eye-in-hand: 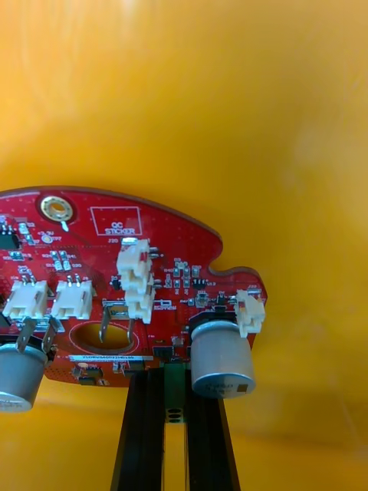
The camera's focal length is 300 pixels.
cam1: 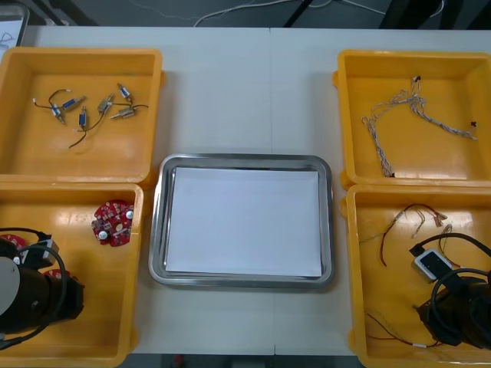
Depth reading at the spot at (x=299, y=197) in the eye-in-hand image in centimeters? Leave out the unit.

7.3

